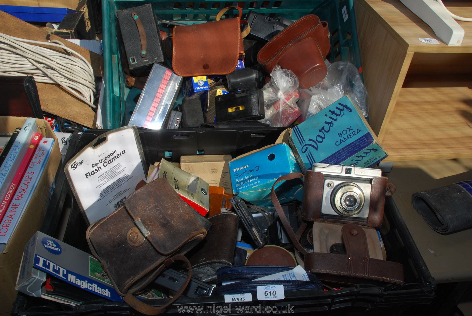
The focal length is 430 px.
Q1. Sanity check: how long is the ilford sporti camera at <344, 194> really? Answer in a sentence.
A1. My estimate is 126 millimeters.

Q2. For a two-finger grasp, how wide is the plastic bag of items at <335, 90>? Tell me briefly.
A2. About 132 millimeters.

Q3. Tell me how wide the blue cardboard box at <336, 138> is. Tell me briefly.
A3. roughly 147 millimeters

